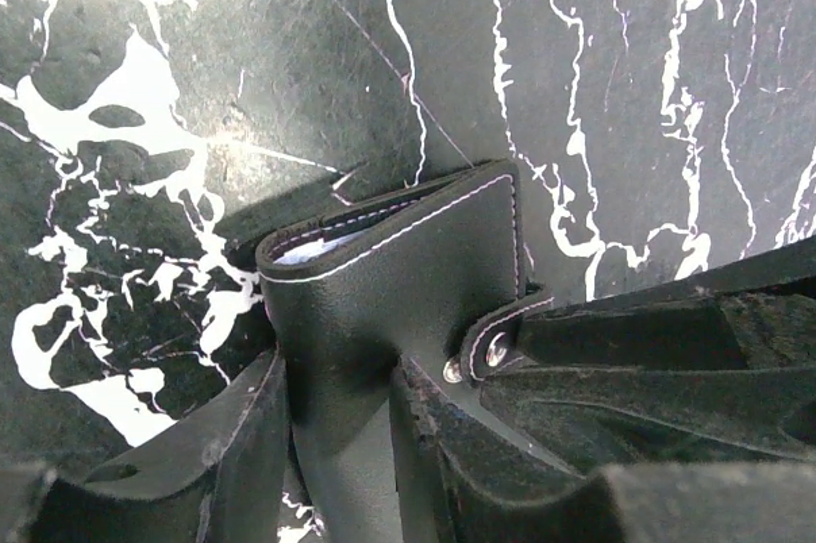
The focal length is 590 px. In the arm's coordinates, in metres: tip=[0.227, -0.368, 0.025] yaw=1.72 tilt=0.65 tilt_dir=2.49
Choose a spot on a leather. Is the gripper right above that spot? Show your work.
Leather: pixel (378, 300)
Spot straight below the gripper: (336, 361)
Offset right in the image ≈ 0.007 m
Offset up in the image ≈ 0.019 m
Image right, in the arm's axes = (cos(yaw), sin(yaw)) = (cos(1.72), sin(1.72)) = (-0.149, 0.989)
Image up, in the arm's axes = (-sin(yaw), cos(yaw)) = (-0.989, -0.149)
Move = offset right × image right + offset up × image up = 0.007 × (-0.149, 0.989) + 0.019 × (-0.989, -0.149) = (-0.020, 0.004) m
New position = tip + move = (0.227, -0.368) + (-0.020, 0.004) = (0.207, -0.364) m
Distance to move = √((-0.020)² + 0.004²) = 0.02040 m
Lined up (within 0.02 m)? 0.02040 ≥ 0.02, so no
